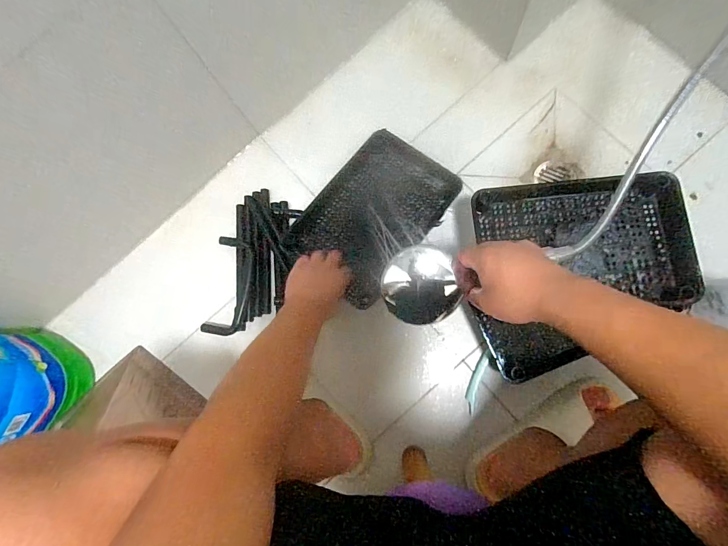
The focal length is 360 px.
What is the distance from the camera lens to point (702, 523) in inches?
10.80

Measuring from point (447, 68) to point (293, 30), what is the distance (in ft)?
1.102

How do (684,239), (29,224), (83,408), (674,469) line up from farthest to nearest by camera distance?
(83,408) → (29,224) → (684,239) → (674,469)

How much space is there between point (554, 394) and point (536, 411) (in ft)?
0.160

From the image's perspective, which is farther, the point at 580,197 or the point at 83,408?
the point at 83,408

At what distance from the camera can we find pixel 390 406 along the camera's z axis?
713 mm

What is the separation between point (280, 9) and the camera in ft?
2.149

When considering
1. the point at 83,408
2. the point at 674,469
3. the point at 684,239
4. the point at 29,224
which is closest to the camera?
the point at 674,469

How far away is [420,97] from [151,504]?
2.745 ft

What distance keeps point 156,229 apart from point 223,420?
61.4 centimetres

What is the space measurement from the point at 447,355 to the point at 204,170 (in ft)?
2.053

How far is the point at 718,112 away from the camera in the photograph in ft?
2.246

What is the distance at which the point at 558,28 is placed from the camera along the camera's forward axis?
2.432ft

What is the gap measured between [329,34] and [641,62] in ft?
2.041

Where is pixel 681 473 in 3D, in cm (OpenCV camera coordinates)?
(25.3, 16.0, 28.9)

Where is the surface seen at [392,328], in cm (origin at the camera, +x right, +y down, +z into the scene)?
(5.9, 11.3, 73.3)

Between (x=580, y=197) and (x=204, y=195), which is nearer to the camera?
(x=580, y=197)

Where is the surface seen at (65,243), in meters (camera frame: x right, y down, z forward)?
(-0.578, -0.057, 0.700)

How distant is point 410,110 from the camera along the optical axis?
0.817 metres

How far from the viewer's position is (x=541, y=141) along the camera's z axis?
751 mm

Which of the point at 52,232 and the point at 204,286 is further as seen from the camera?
the point at 204,286

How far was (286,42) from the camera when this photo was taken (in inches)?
27.44

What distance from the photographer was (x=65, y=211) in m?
0.654
